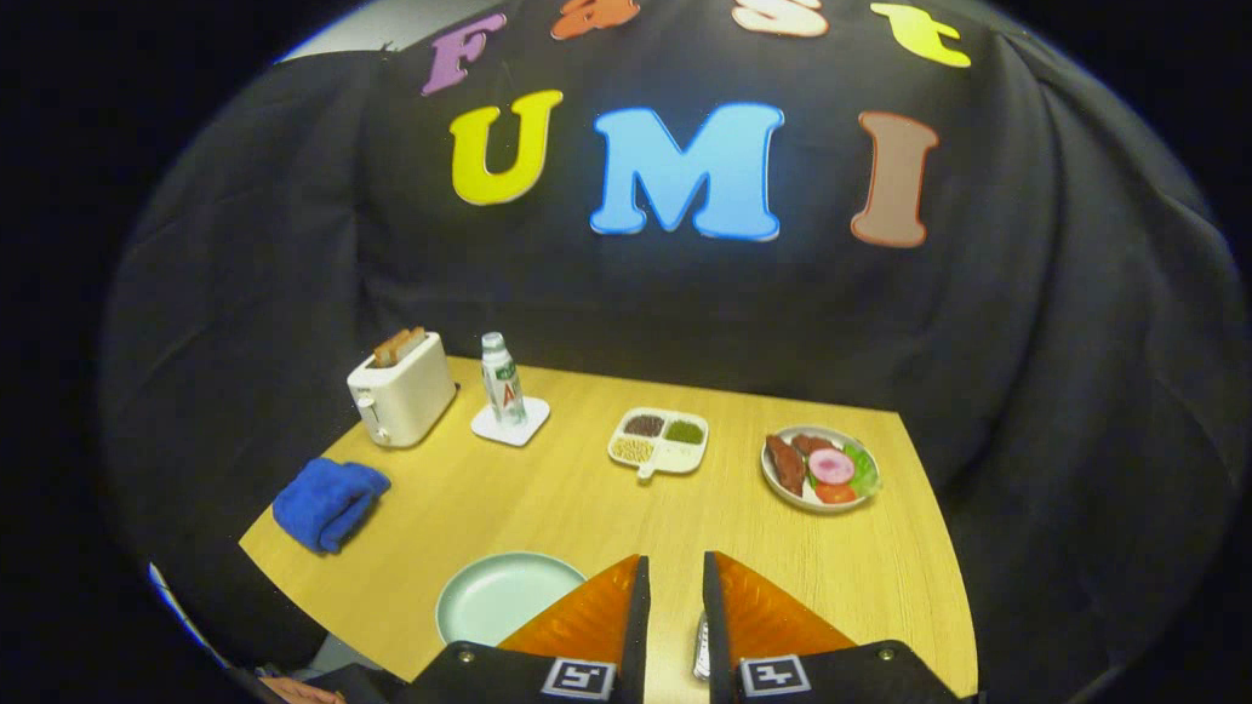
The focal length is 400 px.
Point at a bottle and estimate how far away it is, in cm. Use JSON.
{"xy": [502, 378], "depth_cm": 64.8}
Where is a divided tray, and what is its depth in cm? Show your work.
Position in the image: (662, 441)
Opposite edges: (611, 438), (703, 453)
Apparent size = √((703 - 611)² + (453 - 438)²) = 93 px
Physical size ≈ 16.2 cm
Depth = focal length × physical size / apparent size = 400 × 16.2 / 93 = 69.7 cm
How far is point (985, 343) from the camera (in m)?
0.64
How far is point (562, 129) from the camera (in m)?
0.60
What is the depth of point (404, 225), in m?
0.80
